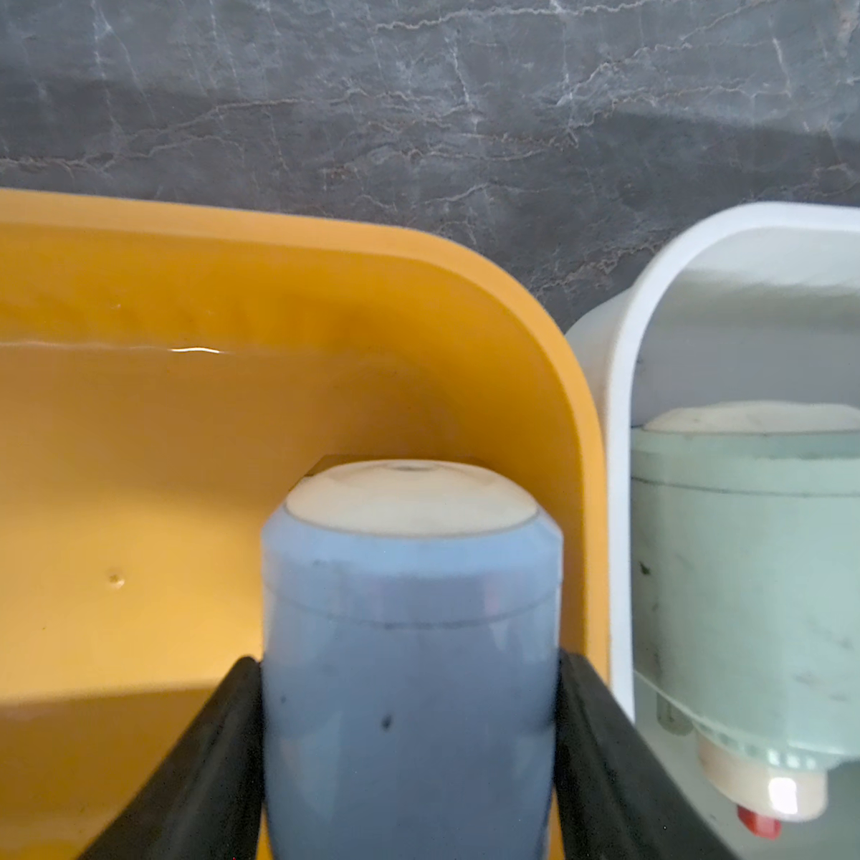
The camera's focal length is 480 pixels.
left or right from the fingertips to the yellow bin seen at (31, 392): left
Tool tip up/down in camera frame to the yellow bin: up
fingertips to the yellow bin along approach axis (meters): 0.066
